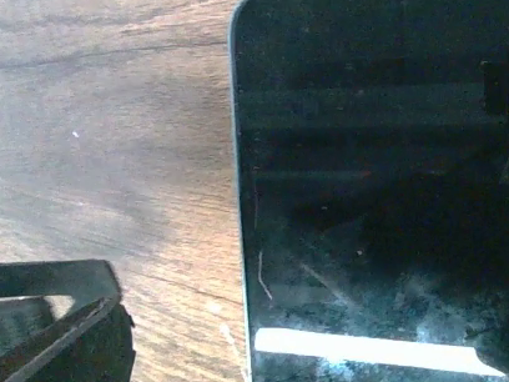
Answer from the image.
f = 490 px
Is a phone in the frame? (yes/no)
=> yes
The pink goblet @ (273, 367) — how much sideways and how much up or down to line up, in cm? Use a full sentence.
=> I don't see any pink goblet in this image.
